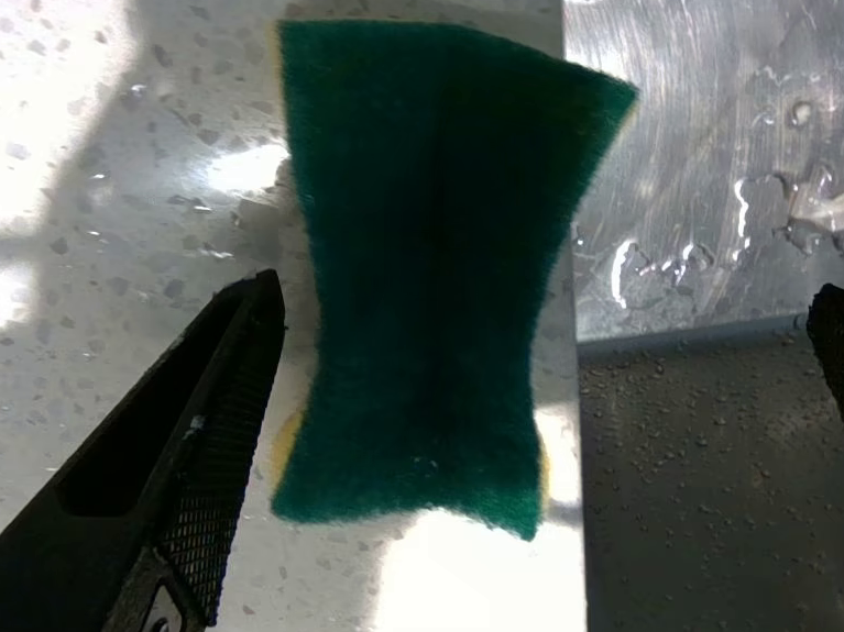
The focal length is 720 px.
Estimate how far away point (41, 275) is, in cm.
13.6
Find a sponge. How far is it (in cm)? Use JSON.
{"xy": [452, 129], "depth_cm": 11.6}
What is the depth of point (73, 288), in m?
0.14
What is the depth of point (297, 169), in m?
0.12
